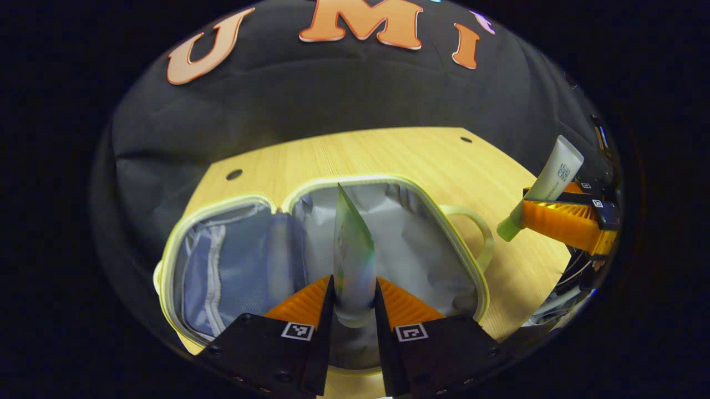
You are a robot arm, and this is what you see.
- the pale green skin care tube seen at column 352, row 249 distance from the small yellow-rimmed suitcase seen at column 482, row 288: 17.2 cm.
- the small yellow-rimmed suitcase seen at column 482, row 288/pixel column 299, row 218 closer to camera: The small yellow-rimmed suitcase seen at column 482, row 288.
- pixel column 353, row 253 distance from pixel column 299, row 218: 18.9 cm.
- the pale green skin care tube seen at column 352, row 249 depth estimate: 10.3 cm.
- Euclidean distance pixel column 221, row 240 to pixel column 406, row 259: 30.2 cm.
